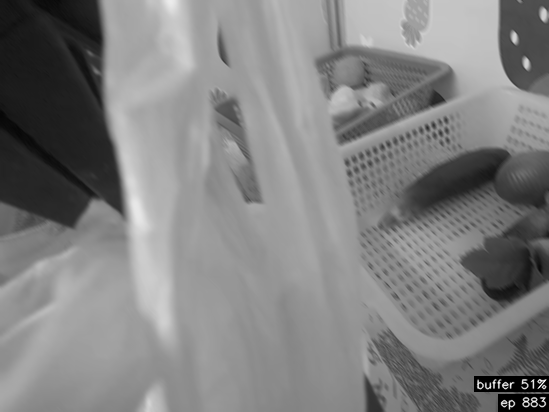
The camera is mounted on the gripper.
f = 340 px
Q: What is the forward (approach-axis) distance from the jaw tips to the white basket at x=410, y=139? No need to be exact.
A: around 38cm
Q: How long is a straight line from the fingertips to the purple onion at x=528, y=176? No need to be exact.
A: around 41cm
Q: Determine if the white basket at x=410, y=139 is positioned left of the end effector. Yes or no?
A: no
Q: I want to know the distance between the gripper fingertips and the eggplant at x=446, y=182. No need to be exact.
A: around 40cm
